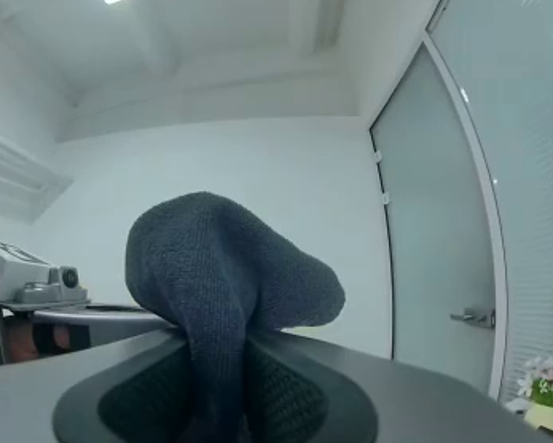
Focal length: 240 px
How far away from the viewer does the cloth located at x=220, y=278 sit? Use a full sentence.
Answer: The estimated depth of the cloth located at x=220, y=278 from the camera is 0.09 m.
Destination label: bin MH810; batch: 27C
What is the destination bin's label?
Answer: MH810
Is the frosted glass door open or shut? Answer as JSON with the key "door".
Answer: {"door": "shut"}
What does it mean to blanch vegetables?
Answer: Boil them briefly, then cool them in iced water
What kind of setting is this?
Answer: An indoor room with white walls
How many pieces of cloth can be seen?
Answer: There is one piece of cloth.
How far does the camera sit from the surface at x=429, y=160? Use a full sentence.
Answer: The distance between the lens and the surface at x=429, y=160 is 1.23 m.
